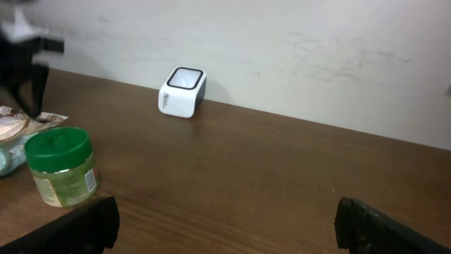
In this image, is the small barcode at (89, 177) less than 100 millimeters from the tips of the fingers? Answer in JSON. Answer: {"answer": false}
